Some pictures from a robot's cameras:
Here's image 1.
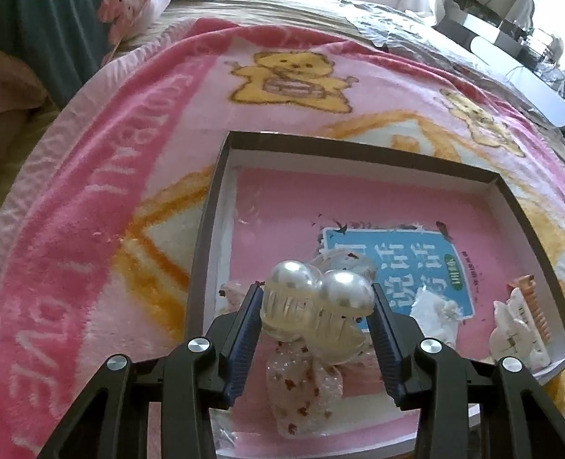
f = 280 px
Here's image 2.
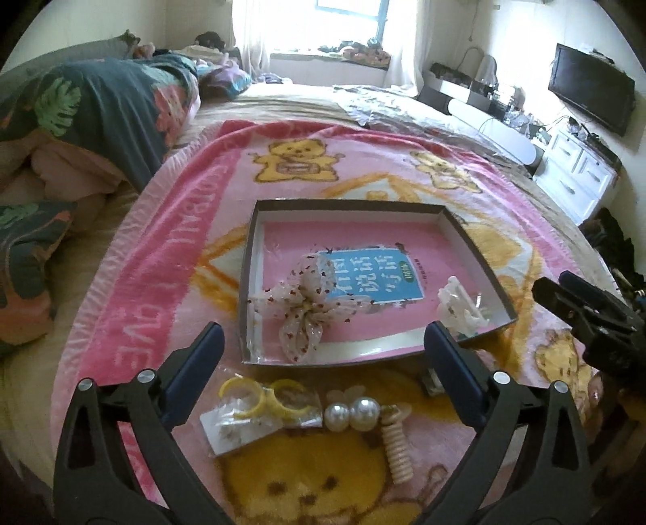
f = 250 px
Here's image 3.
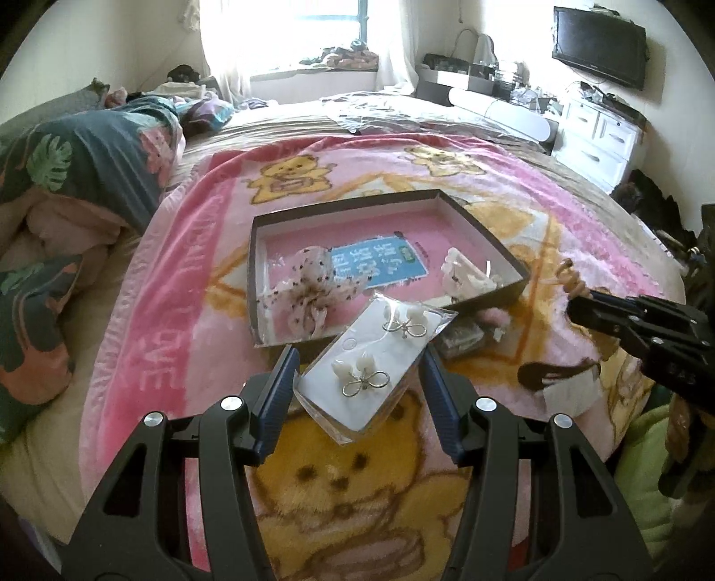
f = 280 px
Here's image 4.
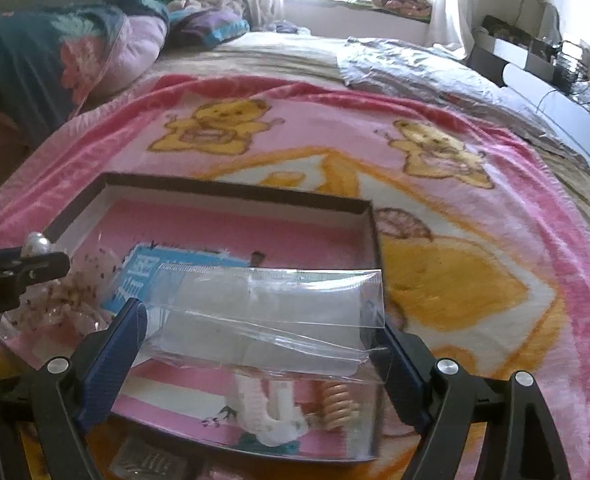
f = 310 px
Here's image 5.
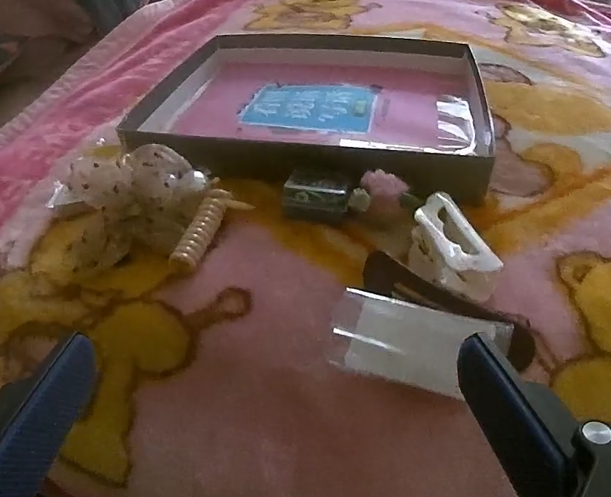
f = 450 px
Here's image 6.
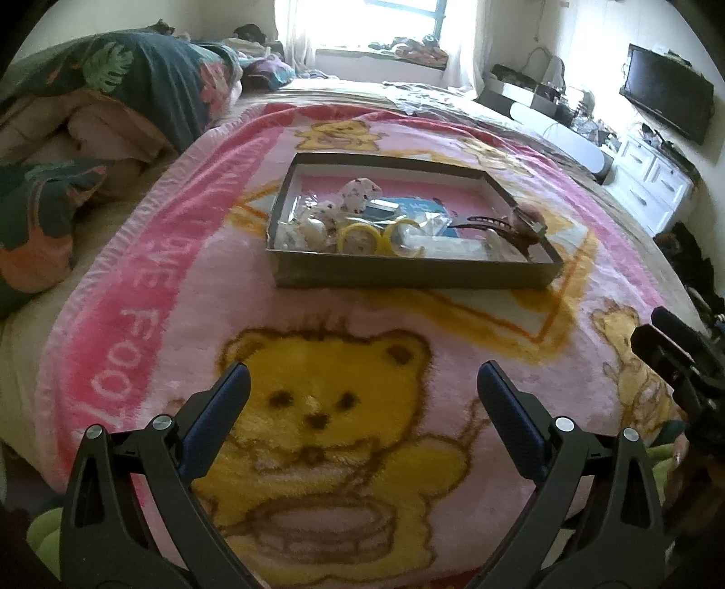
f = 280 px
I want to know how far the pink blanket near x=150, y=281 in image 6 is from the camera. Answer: 0.219 metres
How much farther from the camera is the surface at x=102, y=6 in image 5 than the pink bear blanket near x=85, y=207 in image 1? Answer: 0.355 metres
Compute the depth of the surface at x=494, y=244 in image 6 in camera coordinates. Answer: 0.265 metres
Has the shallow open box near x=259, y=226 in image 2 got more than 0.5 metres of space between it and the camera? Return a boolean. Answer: false
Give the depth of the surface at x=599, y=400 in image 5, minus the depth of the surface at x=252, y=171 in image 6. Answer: -0.190 metres
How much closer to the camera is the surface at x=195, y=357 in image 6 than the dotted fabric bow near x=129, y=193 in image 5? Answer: 0.106 metres
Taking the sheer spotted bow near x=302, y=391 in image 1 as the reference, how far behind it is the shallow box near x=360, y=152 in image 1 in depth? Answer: 0.118 metres
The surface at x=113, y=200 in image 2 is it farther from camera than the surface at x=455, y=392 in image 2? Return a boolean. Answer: true
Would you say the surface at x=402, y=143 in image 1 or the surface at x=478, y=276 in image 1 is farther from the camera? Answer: the surface at x=402, y=143 in image 1
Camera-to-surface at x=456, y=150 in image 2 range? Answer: 0.713 metres
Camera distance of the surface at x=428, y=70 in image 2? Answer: 2.078 metres
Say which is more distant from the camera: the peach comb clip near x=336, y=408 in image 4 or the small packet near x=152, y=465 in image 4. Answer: the peach comb clip
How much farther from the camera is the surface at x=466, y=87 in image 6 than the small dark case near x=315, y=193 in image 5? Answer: 1.813 metres
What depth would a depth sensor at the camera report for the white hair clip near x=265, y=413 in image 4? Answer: 0.152 metres
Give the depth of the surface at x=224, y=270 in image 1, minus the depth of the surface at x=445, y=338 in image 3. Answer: -0.051 metres
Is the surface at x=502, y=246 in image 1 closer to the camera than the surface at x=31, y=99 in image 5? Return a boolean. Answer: true
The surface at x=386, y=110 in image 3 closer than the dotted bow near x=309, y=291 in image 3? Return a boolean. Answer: false
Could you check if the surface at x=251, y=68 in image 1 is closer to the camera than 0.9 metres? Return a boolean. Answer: true
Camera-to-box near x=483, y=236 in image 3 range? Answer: 0.349 metres
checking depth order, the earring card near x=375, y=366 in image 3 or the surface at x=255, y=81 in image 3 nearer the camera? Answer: the earring card near x=375, y=366 in image 3
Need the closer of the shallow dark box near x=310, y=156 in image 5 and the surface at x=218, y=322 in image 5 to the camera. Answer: the surface at x=218, y=322 in image 5
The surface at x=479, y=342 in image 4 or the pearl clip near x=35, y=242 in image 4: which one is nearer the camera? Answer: the pearl clip near x=35, y=242 in image 4
